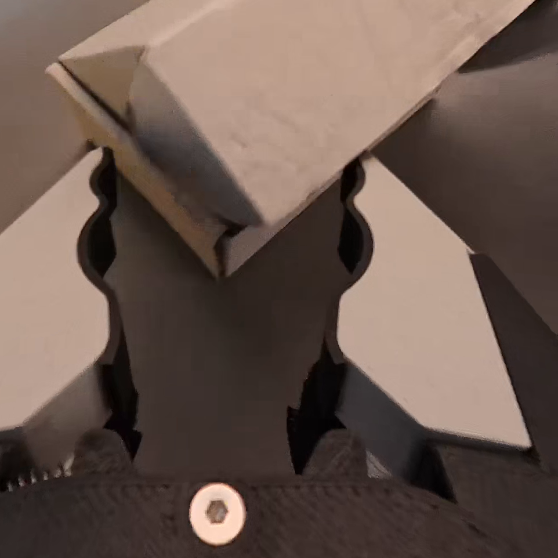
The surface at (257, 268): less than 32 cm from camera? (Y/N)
Y

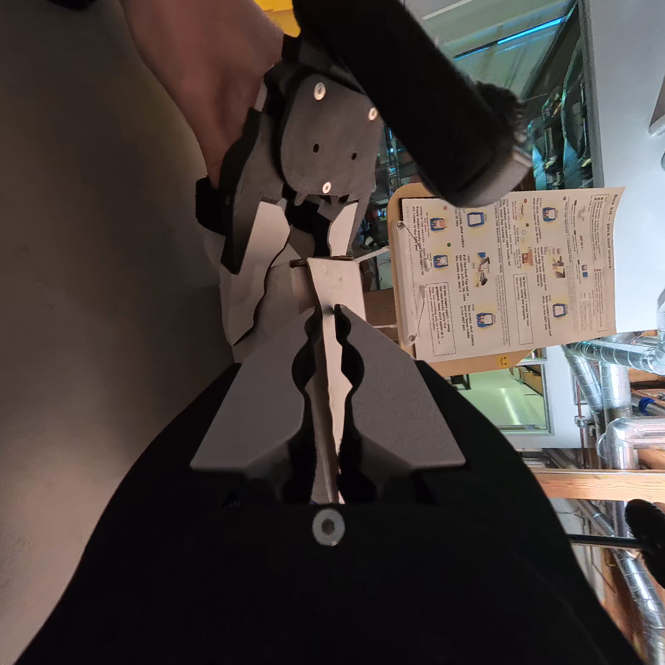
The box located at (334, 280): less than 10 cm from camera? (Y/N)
N

